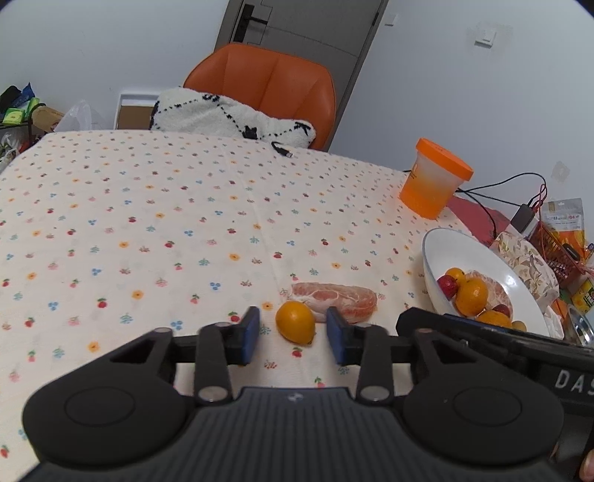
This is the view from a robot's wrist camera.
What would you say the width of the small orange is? Around 2.6 centimeters
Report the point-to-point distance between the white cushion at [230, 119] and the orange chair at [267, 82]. Around 21.5 centimeters
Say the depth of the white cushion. Around 68.4 centimeters
